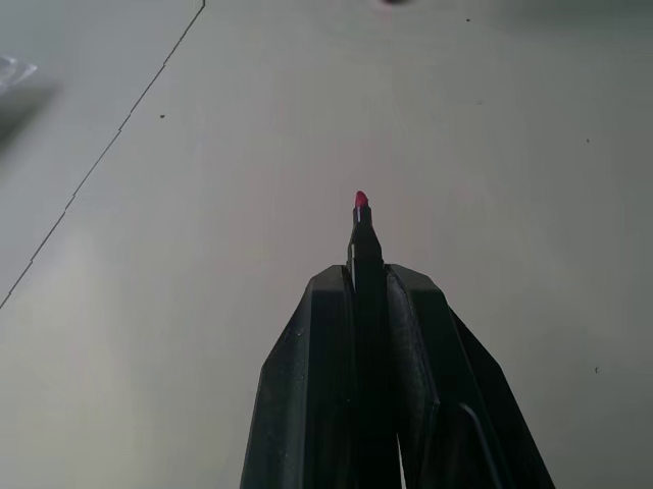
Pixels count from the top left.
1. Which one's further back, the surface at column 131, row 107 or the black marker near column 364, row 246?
surface at column 131, row 107
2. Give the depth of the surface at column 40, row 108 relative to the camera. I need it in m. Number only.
0.25
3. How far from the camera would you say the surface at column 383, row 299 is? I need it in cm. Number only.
8
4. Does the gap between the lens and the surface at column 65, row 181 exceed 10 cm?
yes
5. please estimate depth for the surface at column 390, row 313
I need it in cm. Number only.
8
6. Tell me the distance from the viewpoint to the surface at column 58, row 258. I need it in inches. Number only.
8
